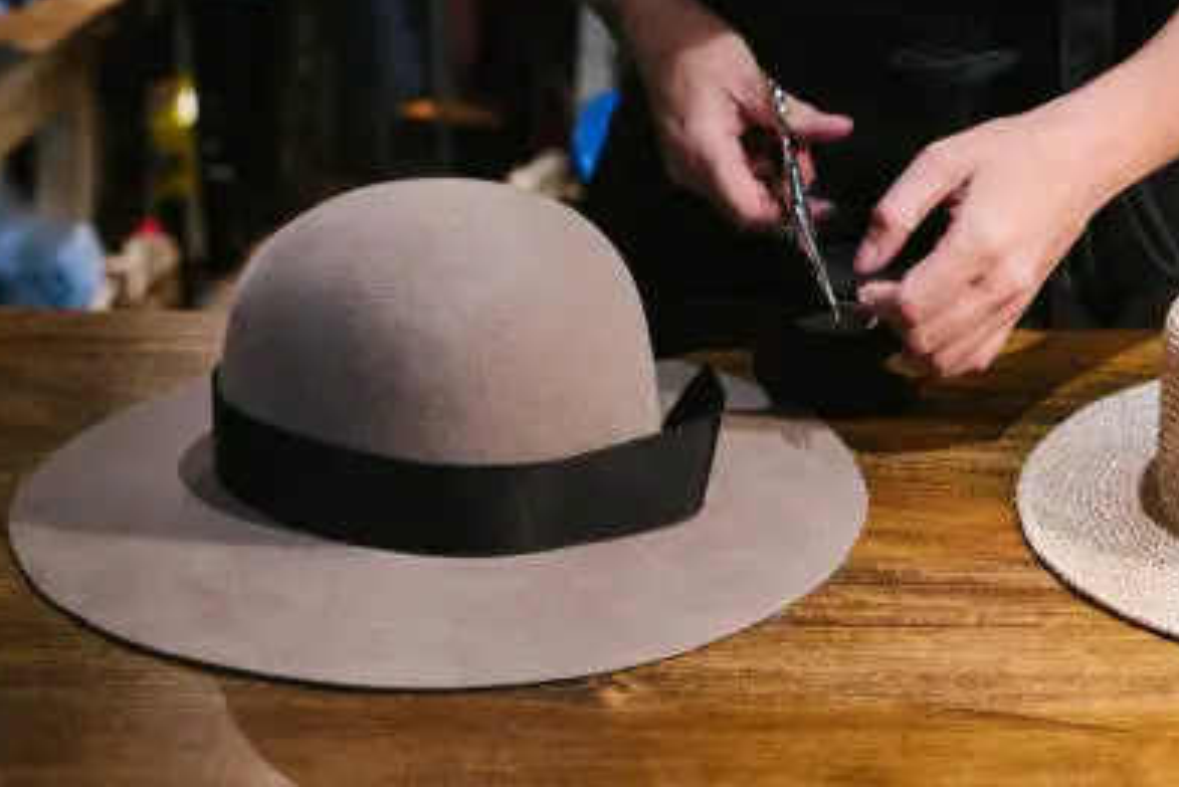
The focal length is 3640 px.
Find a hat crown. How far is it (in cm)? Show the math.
Position in the image: (441, 327)
Opposite edges: (230, 312), (649, 345)
Size in pixels = √((649 - 230)² + (345 - 312)²) = 420 px
True size ≈ 17.9 cm
Distance from the camera = focal length × true size / size in pixels = 3640 × 17.9 / 420 = 155.1 cm
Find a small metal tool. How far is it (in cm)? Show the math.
Position in the image: (806, 224)
Opposite edges: (770, 79), (836, 330)
Size in pixels = √((836 - 770)² + (330 - 79)²) = 260 px
True size ≈ 12.5 cm
Distance from the camera = focal length × true size / size in pixels = 3640 × 12.5 / 260 = 175.0 cm
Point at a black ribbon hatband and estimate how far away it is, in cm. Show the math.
Position in the image: (471, 489)
Opposite edges: (224, 489), (707, 483)
Size in pixels = √((707 - 224)² + (489 - 483)²) = 483 px
True size ≈ 20.5 cm
Distance from the camera = focal length × true size / size in pixels = 3640 × 20.5 / 483 = 154.5 cm
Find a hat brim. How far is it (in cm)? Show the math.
Position in the image: (414, 607)
Opposite edges: (22, 565), (848, 553)
Size in pixels = √((848 - 22)² + (565 - 553)²) = 826 px
True size ≈ 34.7 cm
Distance from the camera = focal length × true size / size in pixels = 3640 × 34.7 / 826 = 152.9 cm
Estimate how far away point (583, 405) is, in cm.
155.8
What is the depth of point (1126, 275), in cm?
207.8
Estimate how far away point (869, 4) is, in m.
2.014
